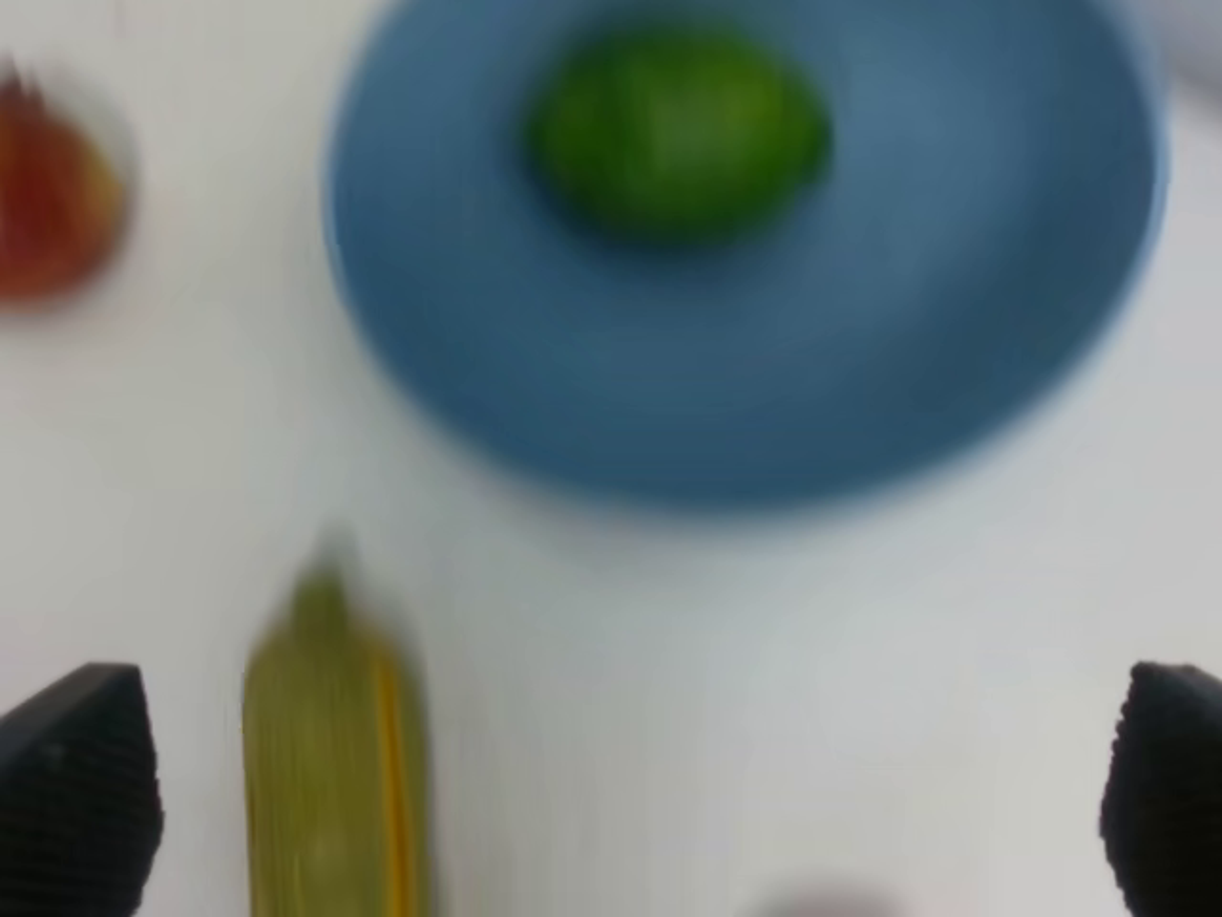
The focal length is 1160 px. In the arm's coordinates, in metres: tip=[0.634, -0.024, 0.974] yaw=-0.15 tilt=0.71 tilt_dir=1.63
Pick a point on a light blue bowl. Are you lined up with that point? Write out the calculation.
Light blue bowl: pixel (808, 362)
Going straight down, the gripper lands at: (730, 790)
Gap right in the picture ≈ 0.026 m
Gap up in the picture ≈ 0.119 m
Picture right, in the arm's axes = (cos(yaw), sin(yaw)) = (cos(-0.15), sin(-0.15)) = (0.989, -0.149)
Picture up, in the arm's axes = (-sin(yaw), cos(yaw)) = (0.149, 0.989)
Move = gap right × picture right + gap up × picture up = 0.026 × (0.989, -0.149) + 0.119 × (0.149, 0.989) = (0.043, 0.114) m
Goal = tip + move = (0.634, -0.024) + (0.043, 0.114) = (0.677, 0.090) m
Length of the move = √(0.043² + 0.114²) = 0.122 m
Lined up (within 0.02 m)? 0.122 ≥ 0.02, so no
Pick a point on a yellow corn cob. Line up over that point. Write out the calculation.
Yellow corn cob: pixel (333, 715)
Going straight down, the gripper lands at: (730, 790)
Gap right in the picture ≈ -0.096 m
Gap up in the picture ≈ 0.018 m
Picture right, in the arm's axes = (cos(yaw), sin(yaw)) = (cos(-0.15), sin(-0.15)) = (0.989, -0.149)
Picture up, in the arm's axes = (-sin(yaw), cos(yaw)) = (0.149, 0.989)
Move = gap right × picture right + gap up × picture up = -0.096 × (0.989, -0.149) + 0.018 × (0.149, 0.989) = (-0.092, 0.032) m
Goal = tip + move = (0.634, -0.024) + (-0.092, 0.032) = (0.542, 0.008) m
Length of the move = √((-0.092)² + 0.032²) = 0.097 m
Lined up already (within 0.02 m)? 0.097 ≥ 0.02, so no
